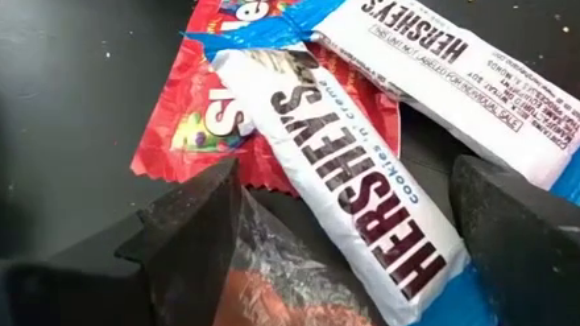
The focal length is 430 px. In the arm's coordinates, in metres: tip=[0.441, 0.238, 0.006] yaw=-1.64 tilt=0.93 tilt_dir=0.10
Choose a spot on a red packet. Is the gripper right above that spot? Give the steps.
Red packet: at (202, 102)
Going straight down, the gripper lands at: (354, 178)
Offset right in the picture: about -0.045 m
Offset up in the picture: about 0.029 m
Picture right, in the arm's axes = (cos(yaw), sin(yaw)) = (cos(-1.64), sin(-1.64)) = (-0.069, -0.998)
Picture up, in the arm's axes = (-sin(yaw), cos(yaw)) = (0.998, -0.069)
Move = offset right * picture right + offset up * picture up = -0.045 * (-0.069, -0.998) + 0.029 * (0.998, -0.069) = (0.032, 0.043) m
Target = tip + move = (0.441, 0.238) + (0.032, 0.043) = (0.473, 0.281) m
Length of the move = sqrt(0.032^2 + 0.043^2) = 0.054 m
Lined up (within 0.02 m)? 0.054 >= 0.02, so no
